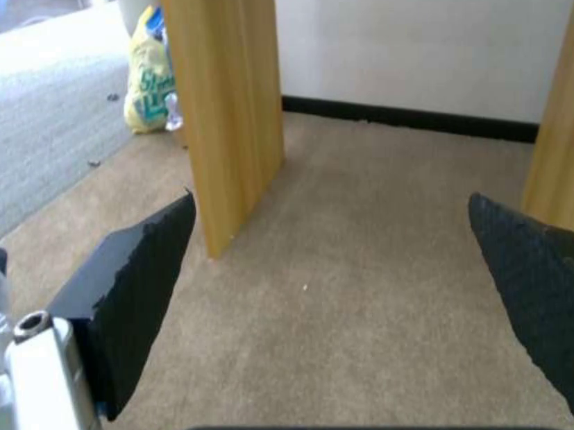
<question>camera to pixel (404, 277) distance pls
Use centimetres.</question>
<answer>Pixel (404, 277) sits about 67.2 centimetres away.</answer>
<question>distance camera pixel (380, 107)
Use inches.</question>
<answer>About 43.6 inches from the camera.</answer>
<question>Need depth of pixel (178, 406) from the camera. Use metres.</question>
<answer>0.542 metres, roughly.</answer>
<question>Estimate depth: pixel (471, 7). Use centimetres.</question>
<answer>Depth: 89.1 centimetres.</answer>
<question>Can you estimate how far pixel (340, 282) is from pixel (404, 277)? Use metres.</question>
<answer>roughly 0.130 metres</answer>
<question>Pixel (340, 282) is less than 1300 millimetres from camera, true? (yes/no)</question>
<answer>yes</answer>
